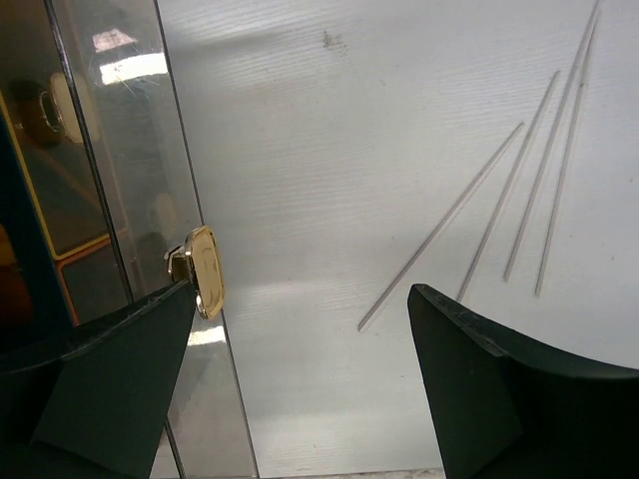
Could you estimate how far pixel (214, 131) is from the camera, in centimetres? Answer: 33.9 centimetres
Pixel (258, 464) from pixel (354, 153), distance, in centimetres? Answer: 36.5 centimetres
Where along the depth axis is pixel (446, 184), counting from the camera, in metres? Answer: 0.336 metres
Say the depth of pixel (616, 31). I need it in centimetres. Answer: 29.1 centimetres
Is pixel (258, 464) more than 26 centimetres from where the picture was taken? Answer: yes
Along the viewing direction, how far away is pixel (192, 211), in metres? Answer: 0.363 metres
